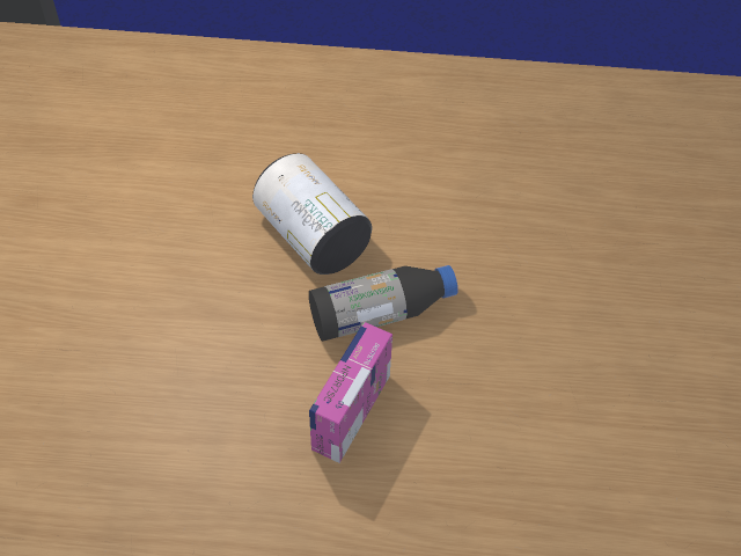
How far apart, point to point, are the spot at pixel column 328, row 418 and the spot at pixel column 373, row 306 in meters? approximately 0.143 m
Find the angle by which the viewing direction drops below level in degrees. approximately 54°
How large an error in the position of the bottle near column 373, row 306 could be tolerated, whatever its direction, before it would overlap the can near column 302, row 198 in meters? approximately 0.025 m
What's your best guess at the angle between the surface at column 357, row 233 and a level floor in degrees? approximately 90°
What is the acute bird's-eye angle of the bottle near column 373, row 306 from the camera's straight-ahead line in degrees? approximately 70°
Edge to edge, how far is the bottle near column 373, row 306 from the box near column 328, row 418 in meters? approximately 0.025 m
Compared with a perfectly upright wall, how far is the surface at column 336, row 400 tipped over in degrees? approximately 90°
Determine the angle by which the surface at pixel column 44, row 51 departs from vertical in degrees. approximately 90°
